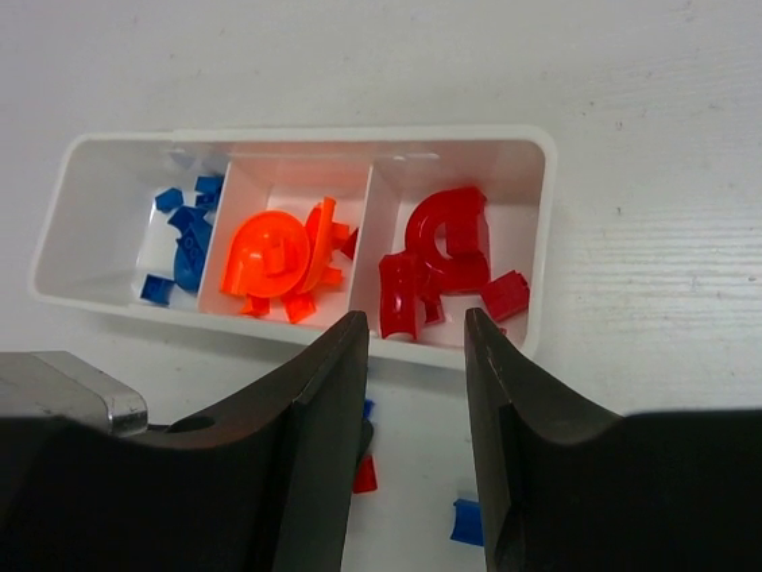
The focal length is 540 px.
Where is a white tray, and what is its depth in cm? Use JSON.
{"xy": [105, 238], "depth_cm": 32.7}
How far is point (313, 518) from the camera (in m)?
0.08
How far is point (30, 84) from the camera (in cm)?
43.5
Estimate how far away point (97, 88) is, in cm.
40.6
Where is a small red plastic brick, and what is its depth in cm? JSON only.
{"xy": [505, 294], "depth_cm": 24.1}
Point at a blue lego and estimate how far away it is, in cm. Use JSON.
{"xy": [468, 521], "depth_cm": 24.0}
